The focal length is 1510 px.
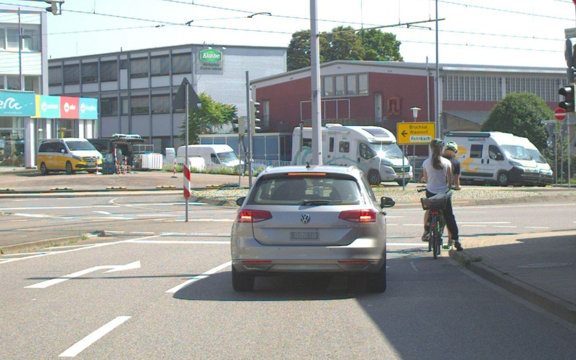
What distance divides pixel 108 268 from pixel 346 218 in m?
5.78

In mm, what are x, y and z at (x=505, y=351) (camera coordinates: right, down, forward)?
(1772, 1386, 12298)

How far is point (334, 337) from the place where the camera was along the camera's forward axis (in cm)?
1313

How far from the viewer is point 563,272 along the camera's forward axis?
18823mm

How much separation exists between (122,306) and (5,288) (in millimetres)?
2812

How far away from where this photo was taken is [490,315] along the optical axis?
15.1 meters

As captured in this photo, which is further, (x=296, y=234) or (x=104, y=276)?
(x=104, y=276)

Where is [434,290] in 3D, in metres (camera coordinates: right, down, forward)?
(1.73, 1.30, 17.84)

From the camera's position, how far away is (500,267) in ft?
66.3

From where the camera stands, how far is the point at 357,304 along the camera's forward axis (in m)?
16.3

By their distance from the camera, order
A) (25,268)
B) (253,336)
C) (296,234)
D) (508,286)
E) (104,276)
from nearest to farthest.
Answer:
(253,336)
(296,234)
(508,286)
(104,276)
(25,268)

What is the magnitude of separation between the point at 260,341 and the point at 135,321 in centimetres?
196

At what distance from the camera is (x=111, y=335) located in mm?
13185

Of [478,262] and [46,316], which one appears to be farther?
[478,262]

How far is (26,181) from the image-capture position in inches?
2697

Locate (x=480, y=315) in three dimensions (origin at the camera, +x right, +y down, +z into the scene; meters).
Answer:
(1.92, 1.34, 15.09)

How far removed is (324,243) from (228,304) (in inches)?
53.5

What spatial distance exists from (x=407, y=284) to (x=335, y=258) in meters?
2.34

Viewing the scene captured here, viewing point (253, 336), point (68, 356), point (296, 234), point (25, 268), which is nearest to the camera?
point (68, 356)

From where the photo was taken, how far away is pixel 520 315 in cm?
1503

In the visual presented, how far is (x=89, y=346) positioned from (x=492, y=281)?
797cm

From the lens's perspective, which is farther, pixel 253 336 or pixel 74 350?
pixel 253 336

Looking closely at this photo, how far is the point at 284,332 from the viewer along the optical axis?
13.7 metres
